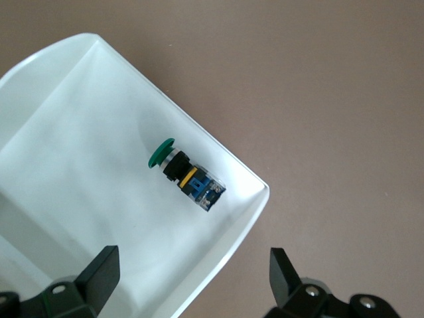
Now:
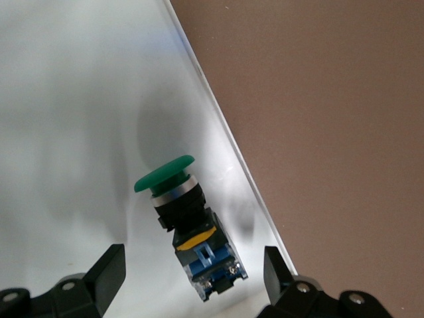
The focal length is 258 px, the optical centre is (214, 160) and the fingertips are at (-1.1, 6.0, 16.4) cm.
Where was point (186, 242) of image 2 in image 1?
[183, 181]
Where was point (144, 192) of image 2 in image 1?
[155, 167]
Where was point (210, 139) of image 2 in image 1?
[182, 126]
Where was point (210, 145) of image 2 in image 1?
[183, 129]
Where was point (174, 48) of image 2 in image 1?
[143, 86]
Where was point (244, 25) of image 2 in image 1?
[186, 50]
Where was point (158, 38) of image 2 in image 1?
[132, 84]
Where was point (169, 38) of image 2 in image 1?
[138, 82]
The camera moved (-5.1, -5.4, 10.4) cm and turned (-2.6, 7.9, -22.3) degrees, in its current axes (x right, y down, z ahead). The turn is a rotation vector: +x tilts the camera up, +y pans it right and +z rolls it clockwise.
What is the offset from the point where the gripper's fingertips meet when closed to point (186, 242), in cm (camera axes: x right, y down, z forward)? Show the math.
Same point in image 1: (183, 181)
Lens distortion: small
Corrected for the turn = (183, 181) rotated by (2.6, -7.9, 22.3) degrees = (143, 149)
Shift in y = 149 − 242 = -93 px
Pixels from centre = 149 − 160 = -11 px
Depth = (focal length × move down − pixels from centre × move ahead) / shift = (258 × (-5.4) − (-11) × 10.4) / (-93) = (-1393.2 − (-114.4)) / (-93) = -1278.8 / (-93) = 13.8 cm
Right of the camera = (x − centre x) × depth / focal length = (186 − 214) × 13.8 / 258 = -1.5 cm
Down from the camera = (y − centre y) × depth / focal length = (242 − 160) × 13.8 / 258 = 4.4 cm
From the fingertips = (right, down, depth) − fingertips = (-1.5, 4.4, 13.8) − (-1.1, 6.0, 16.4) = (-0.4, -1.6, -2.6) cm
Is that point where the fingertips would close? no
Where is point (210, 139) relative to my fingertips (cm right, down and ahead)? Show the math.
Same point in image 1: (182, 126)
Lens distortion: small
Corrected for the turn = (182, 126) rotated by (2.6, -7.9, 22.3) degrees = (164, 96)
Shift in x = 164 − 210 = -46 px
Pixels from centre = 164 − 214 = -50 px
Depth = (focal length × move right − pixels from centre × move ahead) / shift = (258 × (-5.1) − (-50) × 10.4) / (-46) = (-1315.8 − (-520)) / (-46) = -795.8 / (-46) = 17.3 cm
Right of the camera = (x − centre x) × depth / focal length = (210 − 214) × 17.3 / 258 = -0.3 cm
Down from the camera = (y − centre y) × depth / focal length = (139 − 160) × 17.3 / 258 = -1.4 cm
From the fingertips = (right, down, depth) − fingertips = (-0.3, -1.4, 17.3) − (-1.1, 6.0, 16.4) = (0.8, -7.4, 0.9) cm
Is that point where the fingertips would close? no
